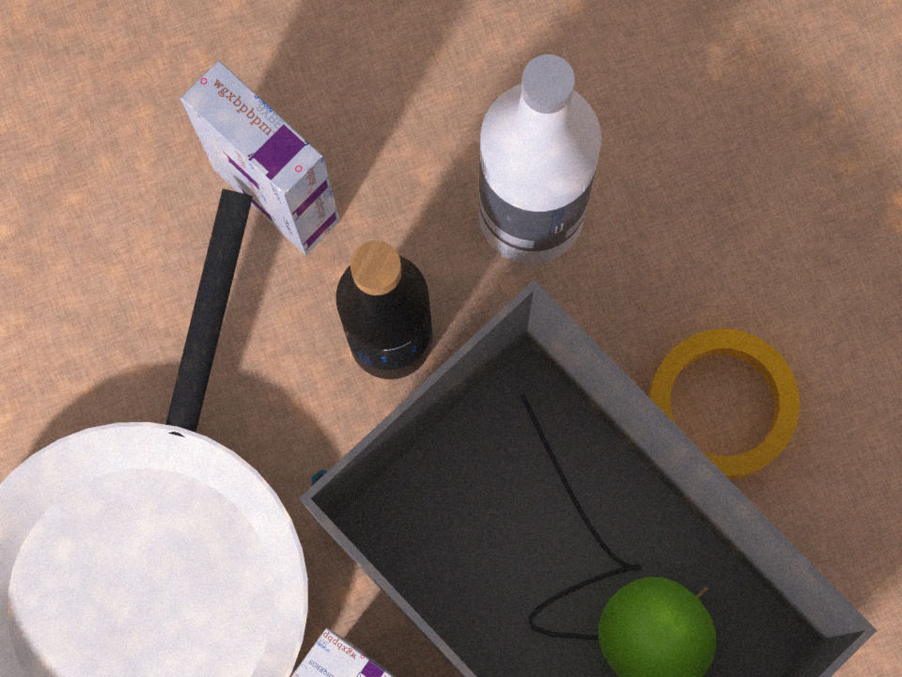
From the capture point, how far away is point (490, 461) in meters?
1.352

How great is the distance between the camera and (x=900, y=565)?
133.8 centimetres

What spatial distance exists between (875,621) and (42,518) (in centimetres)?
58.4

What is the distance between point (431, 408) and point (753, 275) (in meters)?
0.268

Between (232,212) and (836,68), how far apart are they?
1.496 ft

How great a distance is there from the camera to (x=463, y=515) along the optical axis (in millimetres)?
1344

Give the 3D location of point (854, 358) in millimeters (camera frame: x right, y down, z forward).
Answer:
(287, 14, 1366)

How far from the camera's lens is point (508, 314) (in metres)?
1.204

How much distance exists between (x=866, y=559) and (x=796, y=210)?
0.836 ft

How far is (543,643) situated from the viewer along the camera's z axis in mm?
1327

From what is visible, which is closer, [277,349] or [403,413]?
[403,413]

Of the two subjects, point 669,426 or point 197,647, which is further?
point 197,647

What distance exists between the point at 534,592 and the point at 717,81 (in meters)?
0.396

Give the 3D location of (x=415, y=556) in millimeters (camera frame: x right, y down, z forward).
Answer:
(-25, 152, 1339)

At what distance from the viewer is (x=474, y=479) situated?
4.427 ft

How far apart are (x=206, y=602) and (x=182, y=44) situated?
0.408m

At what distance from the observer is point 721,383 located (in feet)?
4.474

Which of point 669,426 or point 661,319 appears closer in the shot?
point 669,426

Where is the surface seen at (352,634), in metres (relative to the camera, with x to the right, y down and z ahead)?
(-0.068, 0.205, 1.333)

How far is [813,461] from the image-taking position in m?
1.353

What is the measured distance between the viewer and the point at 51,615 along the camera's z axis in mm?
1333
